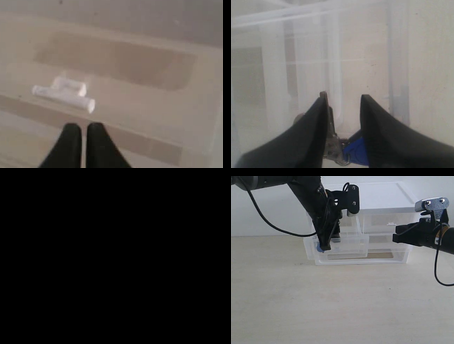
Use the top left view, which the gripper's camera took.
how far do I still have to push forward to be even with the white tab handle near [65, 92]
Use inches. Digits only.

1.0

